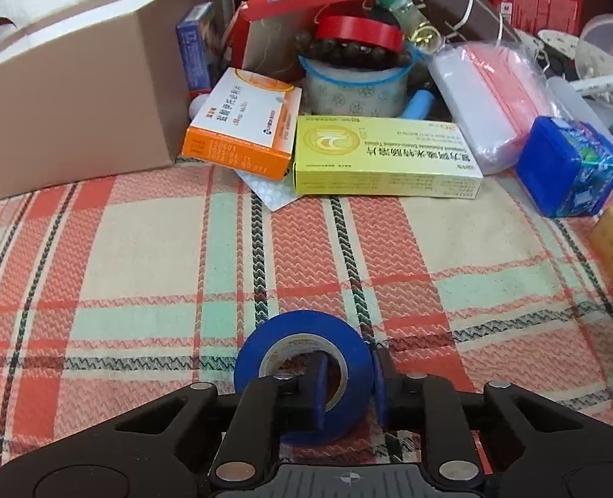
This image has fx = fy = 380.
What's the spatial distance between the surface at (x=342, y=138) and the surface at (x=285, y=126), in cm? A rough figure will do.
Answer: Approx. 4 cm
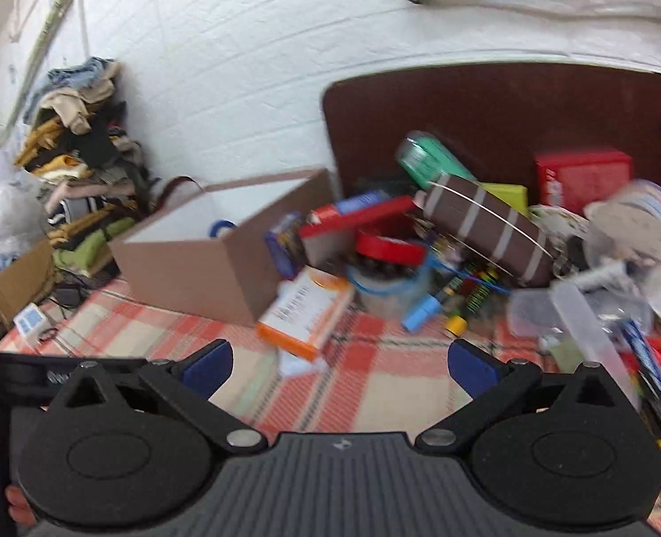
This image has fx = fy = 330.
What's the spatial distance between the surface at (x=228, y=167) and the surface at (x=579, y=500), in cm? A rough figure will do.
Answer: Approx. 68 cm
